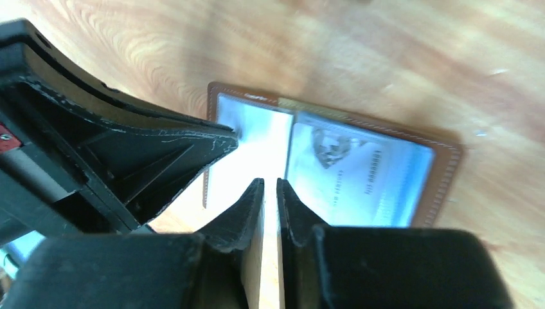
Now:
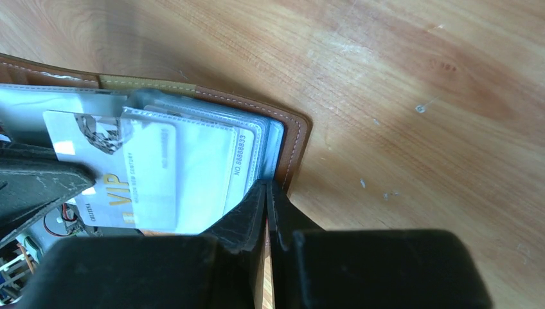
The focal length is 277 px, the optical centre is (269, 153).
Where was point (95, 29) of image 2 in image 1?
[156, 50]
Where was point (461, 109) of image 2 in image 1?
[515, 135]
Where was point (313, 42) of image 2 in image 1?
[390, 77]
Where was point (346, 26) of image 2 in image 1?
[422, 66]
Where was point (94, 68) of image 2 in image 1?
[149, 85]
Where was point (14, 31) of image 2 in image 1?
hidden
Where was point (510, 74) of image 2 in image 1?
out of view
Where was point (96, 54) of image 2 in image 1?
[152, 72]
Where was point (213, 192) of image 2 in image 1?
hidden
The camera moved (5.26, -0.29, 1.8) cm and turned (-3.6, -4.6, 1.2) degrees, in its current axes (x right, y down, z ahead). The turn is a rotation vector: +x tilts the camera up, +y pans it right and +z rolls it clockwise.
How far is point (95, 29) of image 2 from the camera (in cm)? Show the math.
In image 1: (156, 50)
Lens distortion: small
Without the rotation = (156, 50) rotated by (3.6, 4.6, -1.2) degrees = (176, 35)
Parallax in x = 176 - 95 = 81 px
Pixels from centre = 176 - 269 = -93 px
Depth = (focal length · move right - pixels from centre · move ahead) / parallax = (277 · 5.26 - (-93) · 1.8) / 81 = (1457.02 - (-167.4)) / 81 = 1624.42 / 81 = 20.1 cm
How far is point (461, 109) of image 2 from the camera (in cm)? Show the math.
In image 1: (515, 135)
Lens distortion: small
Without the rotation = (515, 135) rotated by (3.6, 4.6, -1.2) degrees = (559, 109)
Parallax in x = 559 - 461 = 98 px
Pixels from centre = 559 - 269 = 290 px
Depth = (focal length · move right - pixels from centre · move ahead) / parallax = (277 · 5.26 - 290 · 1.8) / 98 = (1457.02 - 522) / 98 = 935.02 / 98 = 9.5 cm
